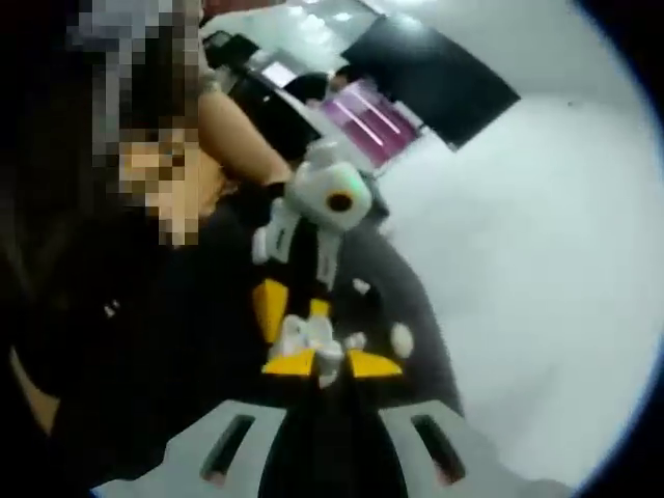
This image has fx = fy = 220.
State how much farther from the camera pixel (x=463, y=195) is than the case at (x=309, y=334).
82.2 centimetres
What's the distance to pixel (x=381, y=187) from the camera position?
187.4 centimetres
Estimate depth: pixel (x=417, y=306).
59.9 centimetres
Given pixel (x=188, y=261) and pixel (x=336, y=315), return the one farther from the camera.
pixel (x=336, y=315)
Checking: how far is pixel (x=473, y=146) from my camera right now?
113.4 centimetres
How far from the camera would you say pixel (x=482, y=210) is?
82.3 centimetres
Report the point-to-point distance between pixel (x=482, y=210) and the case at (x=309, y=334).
99.8 centimetres
